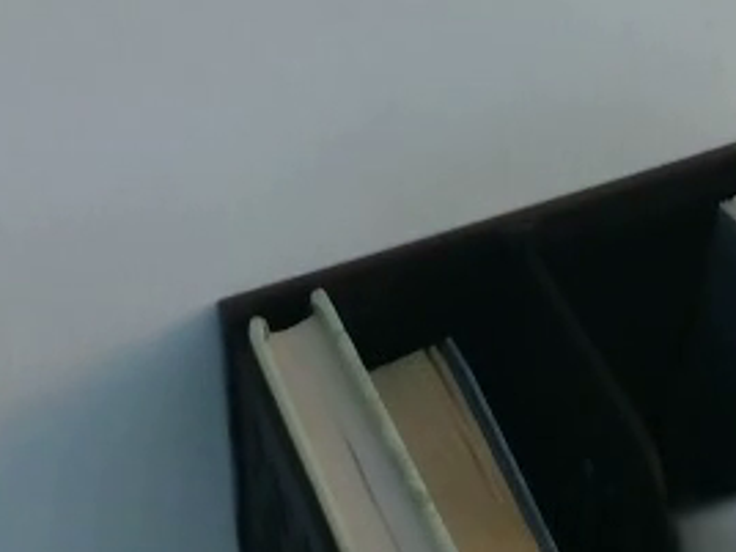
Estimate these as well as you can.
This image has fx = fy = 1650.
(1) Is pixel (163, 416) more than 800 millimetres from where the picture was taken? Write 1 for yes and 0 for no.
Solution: 0
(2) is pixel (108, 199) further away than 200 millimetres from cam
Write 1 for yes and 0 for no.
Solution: 1
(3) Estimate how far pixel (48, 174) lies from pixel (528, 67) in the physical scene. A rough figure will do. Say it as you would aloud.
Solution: One hundred seventeen millimetres.
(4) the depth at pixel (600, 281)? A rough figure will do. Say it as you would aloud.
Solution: Four hundred fifty-seven millimetres.
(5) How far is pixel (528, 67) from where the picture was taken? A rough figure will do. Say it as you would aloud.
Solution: Four hundred two millimetres.
